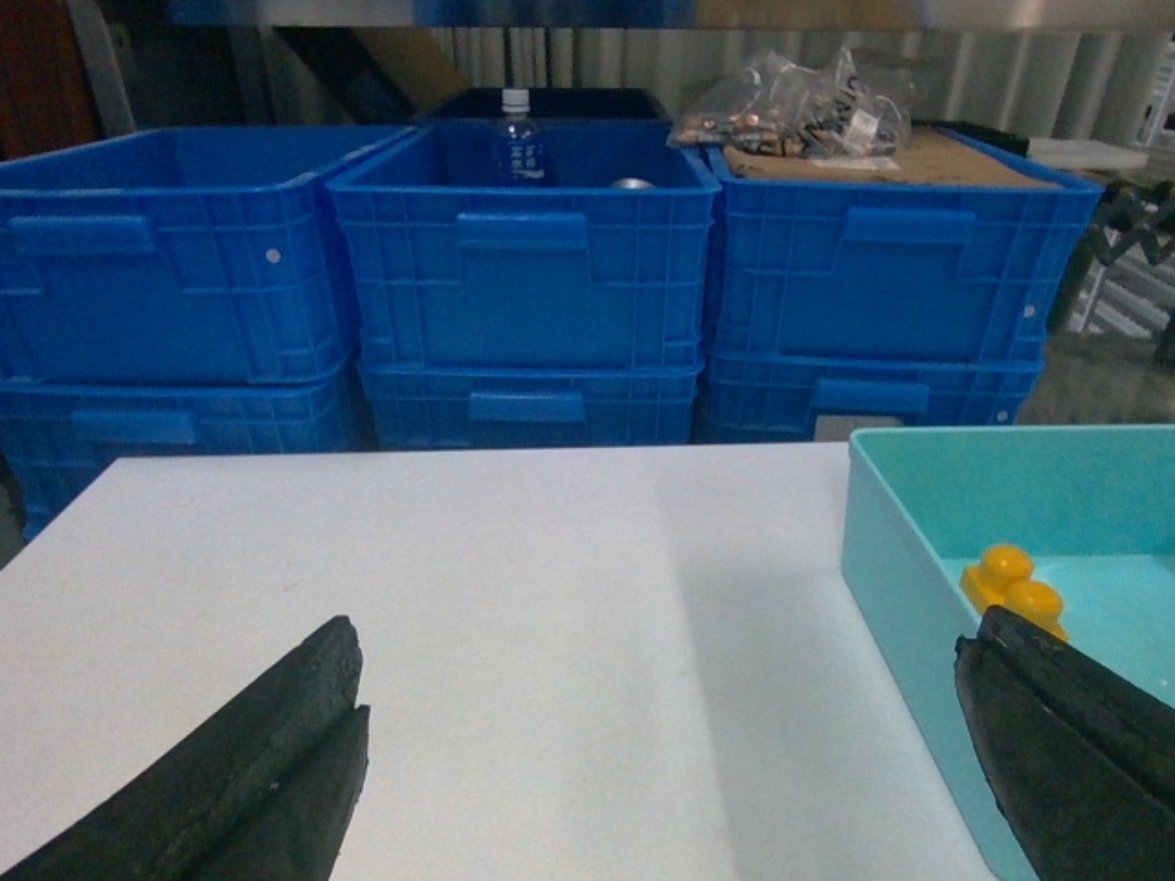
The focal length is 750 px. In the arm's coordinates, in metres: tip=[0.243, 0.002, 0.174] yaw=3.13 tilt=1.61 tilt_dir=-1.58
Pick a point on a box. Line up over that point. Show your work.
Box: at (900, 553)
Spot straight below the gripper: below the picture
Gap right in the picture: about 0.145 m
Gap up in the picture: about 0.240 m
Picture right, in the arm's axes = (cos(yaw), sin(yaw)) = (cos(3.13), sin(3.13)) = (-1.000, 0.012)
Picture up, in the arm's axes = (-sin(yaw), cos(yaw)) = (-0.012, -1.000)
Move = gap right * picture right + gap up * picture up = 0.145 * (-1.000, 0.012) + 0.240 * (-0.012, -1.000) = (-0.148, -0.238) m
New position = tip + move = (0.243, 0.002) + (-0.148, -0.238) = (0.095, -0.236) m
Length of the move = sqrt((-0.148)^2 + (-0.238)^2) = 0.280 m
Lined up to begin with (within 0.02 m)? 0.280 >= 0.02, so no
